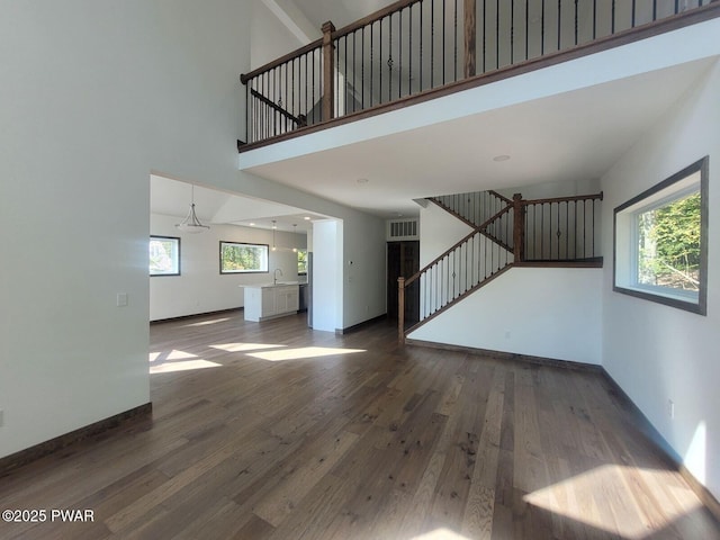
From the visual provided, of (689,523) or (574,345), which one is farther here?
(574,345)

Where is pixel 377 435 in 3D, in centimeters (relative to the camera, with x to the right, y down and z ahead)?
(15, 139, 243)

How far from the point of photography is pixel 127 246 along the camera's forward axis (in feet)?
8.70

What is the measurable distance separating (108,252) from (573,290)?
544 cm

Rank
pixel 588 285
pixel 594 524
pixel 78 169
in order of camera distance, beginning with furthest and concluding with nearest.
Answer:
pixel 588 285 → pixel 78 169 → pixel 594 524

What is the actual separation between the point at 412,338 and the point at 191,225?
4.71m

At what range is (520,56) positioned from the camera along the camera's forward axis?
17.2ft

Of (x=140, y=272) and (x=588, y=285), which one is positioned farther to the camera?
(x=588, y=285)

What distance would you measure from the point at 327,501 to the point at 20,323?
248cm

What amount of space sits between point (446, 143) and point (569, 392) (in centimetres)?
310

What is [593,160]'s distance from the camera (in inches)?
129

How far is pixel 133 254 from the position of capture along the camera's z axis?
2.69 metres

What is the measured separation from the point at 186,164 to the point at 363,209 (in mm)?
3939

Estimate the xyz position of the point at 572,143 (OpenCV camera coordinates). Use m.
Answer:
(2.06, -1.23, 2.81)

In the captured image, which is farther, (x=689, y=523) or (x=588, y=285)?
(x=588, y=285)

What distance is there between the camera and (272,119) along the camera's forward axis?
4461mm

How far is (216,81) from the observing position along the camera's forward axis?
3443 mm

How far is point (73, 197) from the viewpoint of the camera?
7.63 feet

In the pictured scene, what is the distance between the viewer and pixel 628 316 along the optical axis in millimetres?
3004

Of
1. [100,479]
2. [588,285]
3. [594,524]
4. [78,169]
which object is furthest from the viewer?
[588,285]

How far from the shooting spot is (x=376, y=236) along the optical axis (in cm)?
745

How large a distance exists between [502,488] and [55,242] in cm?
366

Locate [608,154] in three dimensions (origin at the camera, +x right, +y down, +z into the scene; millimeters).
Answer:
(2664, -1238, 3109)
